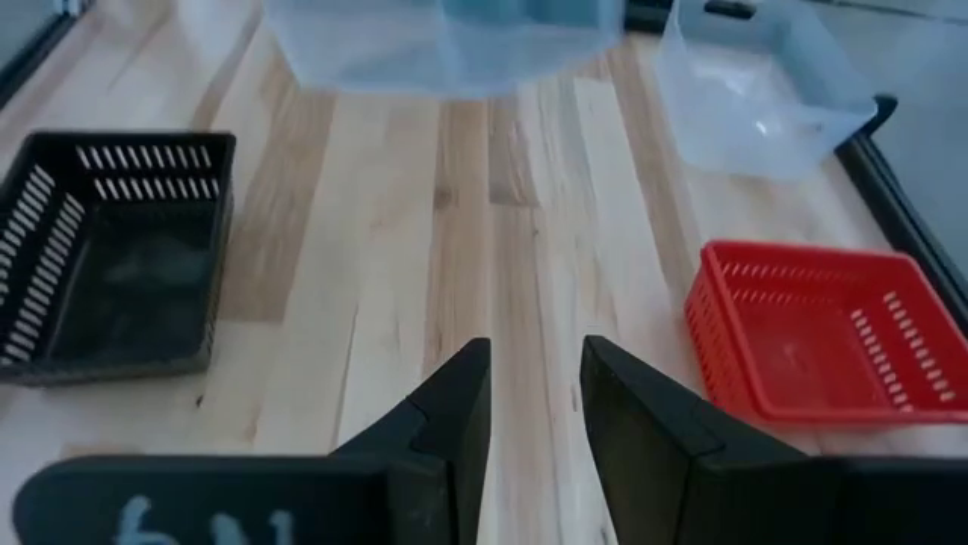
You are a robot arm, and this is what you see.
In terms of the image's left and right, which way does the red basket seen at <832, 347> go to reach the black basket seen at <115, 199>?
Options: left | right
Answer:
left
Relative to the photo, should the black basket seen at <115, 199> be pushed down or up so it arrives at the red basket seen at <832, 347>?
Options: up | down
Answer:
down
